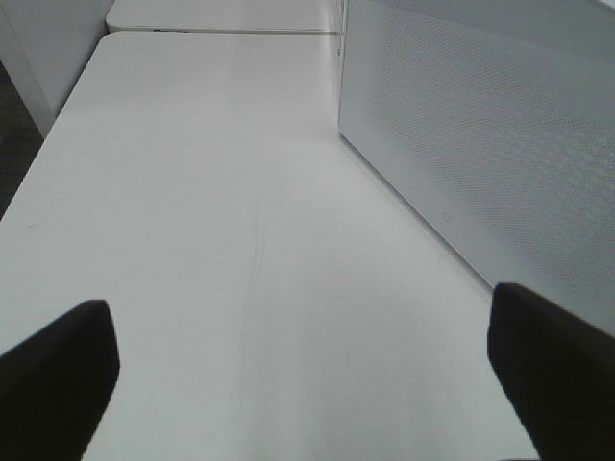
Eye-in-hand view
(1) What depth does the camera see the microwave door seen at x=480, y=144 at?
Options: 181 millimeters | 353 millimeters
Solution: 353 millimeters
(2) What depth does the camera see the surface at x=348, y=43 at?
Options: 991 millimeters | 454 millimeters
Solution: 454 millimeters
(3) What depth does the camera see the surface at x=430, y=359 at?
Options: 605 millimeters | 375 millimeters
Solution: 375 millimeters
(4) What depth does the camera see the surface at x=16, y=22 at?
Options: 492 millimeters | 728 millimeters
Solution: 492 millimeters
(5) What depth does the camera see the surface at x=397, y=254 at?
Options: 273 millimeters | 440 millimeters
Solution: 440 millimeters
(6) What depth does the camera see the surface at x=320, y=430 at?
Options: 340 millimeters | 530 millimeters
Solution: 340 millimeters
